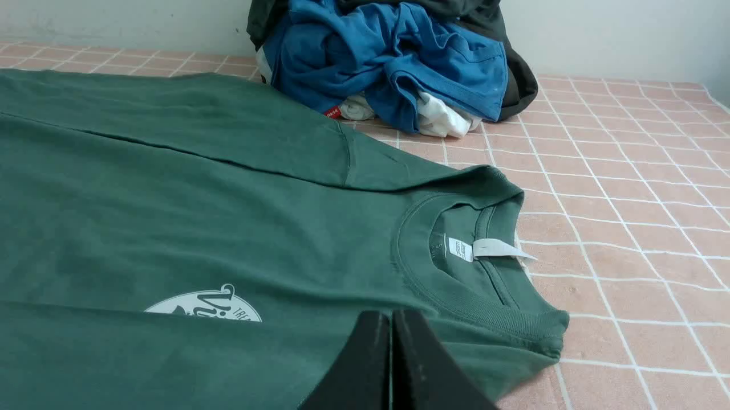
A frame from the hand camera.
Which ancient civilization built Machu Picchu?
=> The Inca
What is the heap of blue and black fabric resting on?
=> A pinkish surface with white lines
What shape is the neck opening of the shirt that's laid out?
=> The neck opening is rounded.
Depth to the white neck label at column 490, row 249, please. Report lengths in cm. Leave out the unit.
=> 38.5
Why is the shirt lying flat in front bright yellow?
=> It's actually dark green.
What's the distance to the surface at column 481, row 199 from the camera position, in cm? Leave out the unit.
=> 44.5
